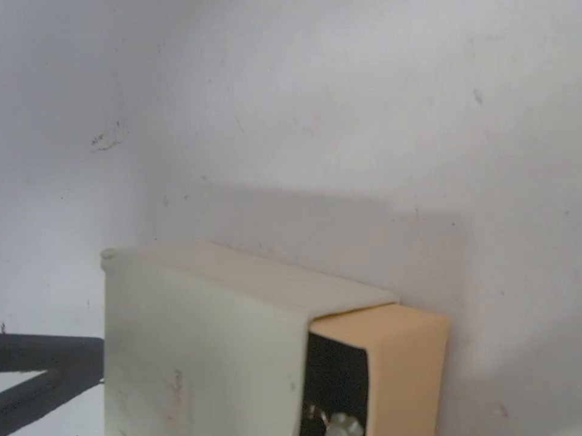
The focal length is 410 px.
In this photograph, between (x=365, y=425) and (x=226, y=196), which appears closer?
(x=365, y=425)

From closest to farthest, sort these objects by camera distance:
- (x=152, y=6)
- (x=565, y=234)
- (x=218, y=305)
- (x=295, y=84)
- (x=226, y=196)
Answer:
(x=565, y=234) → (x=218, y=305) → (x=295, y=84) → (x=226, y=196) → (x=152, y=6)

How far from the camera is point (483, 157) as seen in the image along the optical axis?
0.091 m

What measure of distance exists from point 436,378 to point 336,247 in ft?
0.145

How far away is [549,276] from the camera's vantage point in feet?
0.261

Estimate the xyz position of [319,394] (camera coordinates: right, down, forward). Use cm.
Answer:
(0.7, 3.8, 9.1)

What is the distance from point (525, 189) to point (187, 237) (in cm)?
12.2

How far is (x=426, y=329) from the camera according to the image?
0.088 metres

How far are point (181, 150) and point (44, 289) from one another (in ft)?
0.458

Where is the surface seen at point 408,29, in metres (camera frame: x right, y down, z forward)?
(0.031, -0.045, 0.106)

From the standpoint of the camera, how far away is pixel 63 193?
23.7 cm

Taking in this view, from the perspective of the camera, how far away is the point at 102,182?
0.686 ft

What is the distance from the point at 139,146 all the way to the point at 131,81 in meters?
0.025

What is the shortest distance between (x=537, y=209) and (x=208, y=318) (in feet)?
0.275

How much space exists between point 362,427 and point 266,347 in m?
0.027

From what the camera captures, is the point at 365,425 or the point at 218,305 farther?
the point at 218,305

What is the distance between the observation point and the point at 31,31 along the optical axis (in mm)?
259

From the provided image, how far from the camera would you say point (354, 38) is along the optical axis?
4.59 inches

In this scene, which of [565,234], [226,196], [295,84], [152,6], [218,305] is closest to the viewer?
[565,234]

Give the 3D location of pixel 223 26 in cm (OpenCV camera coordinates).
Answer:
(-2.0, -5.9, 15.3)

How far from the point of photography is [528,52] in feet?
0.280

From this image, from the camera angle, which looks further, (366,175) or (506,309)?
(366,175)

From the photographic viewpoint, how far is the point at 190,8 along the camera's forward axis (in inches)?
6.50
